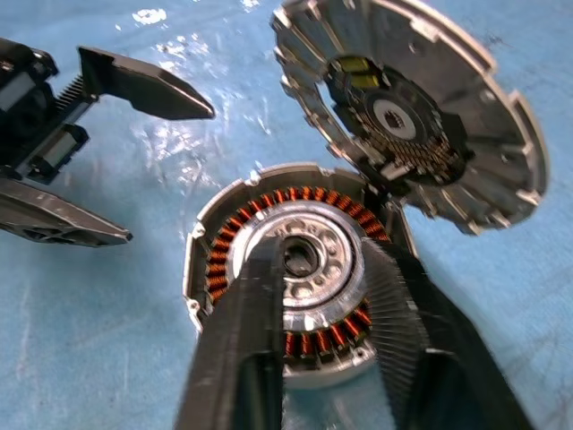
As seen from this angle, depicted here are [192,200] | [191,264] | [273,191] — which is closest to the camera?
[191,264]

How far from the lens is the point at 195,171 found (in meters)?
0.217

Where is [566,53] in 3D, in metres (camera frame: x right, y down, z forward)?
(0.200, -0.116, 0.245)

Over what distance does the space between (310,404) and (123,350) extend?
3.41 inches

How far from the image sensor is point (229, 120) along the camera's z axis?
0.240m

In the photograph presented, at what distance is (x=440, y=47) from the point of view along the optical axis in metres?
0.077

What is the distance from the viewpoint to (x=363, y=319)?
12.6cm

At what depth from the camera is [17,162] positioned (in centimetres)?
16.6

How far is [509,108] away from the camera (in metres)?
0.076

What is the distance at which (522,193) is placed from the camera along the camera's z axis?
3.49 inches

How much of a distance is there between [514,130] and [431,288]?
0.041m

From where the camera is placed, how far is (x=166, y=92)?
6.73 inches

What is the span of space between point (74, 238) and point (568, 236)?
219mm

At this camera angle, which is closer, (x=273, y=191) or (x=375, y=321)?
(x=375, y=321)

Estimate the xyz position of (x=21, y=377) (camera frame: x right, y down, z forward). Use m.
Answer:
(-0.116, 0.072, 0.157)

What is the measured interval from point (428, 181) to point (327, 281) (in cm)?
5.2

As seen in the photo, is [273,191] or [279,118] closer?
[273,191]

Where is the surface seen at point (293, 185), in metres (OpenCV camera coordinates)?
(0.005, -0.014, 0.163)

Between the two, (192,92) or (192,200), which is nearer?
(192,92)

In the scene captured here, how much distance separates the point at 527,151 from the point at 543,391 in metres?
0.106

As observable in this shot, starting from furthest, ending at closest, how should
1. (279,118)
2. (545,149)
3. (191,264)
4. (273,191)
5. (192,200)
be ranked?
1. (279,118)
2. (192,200)
3. (273,191)
4. (191,264)
5. (545,149)

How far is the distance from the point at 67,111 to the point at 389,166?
163 mm

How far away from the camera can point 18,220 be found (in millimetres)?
131
